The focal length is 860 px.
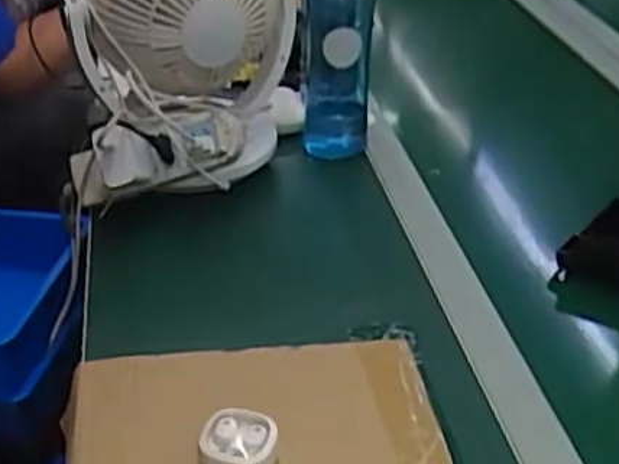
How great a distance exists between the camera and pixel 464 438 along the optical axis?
60.6cm

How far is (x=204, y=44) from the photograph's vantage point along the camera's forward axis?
84.6cm

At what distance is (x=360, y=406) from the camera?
23.14 inches

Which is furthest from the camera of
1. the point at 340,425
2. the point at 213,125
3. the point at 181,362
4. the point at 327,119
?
the point at 327,119

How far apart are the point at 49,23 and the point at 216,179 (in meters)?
0.60

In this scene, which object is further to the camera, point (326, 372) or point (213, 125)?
point (213, 125)

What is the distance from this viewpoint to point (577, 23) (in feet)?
5.81

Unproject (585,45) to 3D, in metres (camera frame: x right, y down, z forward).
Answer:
(0.529, -0.356, 1.806)

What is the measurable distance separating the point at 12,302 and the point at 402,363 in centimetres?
77.5

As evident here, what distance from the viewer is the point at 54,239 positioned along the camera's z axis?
1.21m

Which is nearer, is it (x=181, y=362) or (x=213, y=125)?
(x=181, y=362)

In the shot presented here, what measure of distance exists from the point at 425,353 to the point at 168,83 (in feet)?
1.35

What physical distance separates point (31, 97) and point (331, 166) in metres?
0.64

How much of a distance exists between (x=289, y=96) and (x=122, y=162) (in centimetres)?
33.1

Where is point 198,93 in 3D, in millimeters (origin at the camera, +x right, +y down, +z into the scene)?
(-117, -142, 904)

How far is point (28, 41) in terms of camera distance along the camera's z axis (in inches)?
54.38

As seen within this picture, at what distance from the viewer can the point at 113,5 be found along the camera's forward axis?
0.93m

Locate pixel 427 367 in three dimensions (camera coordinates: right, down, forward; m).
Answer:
(0.091, 0.109, 0.689)

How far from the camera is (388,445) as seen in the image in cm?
58.2

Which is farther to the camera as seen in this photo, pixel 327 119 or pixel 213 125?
pixel 327 119

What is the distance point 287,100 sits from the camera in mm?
1090

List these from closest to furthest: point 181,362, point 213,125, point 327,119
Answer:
point 181,362 → point 213,125 → point 327,119

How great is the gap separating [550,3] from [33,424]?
1283 millimetres
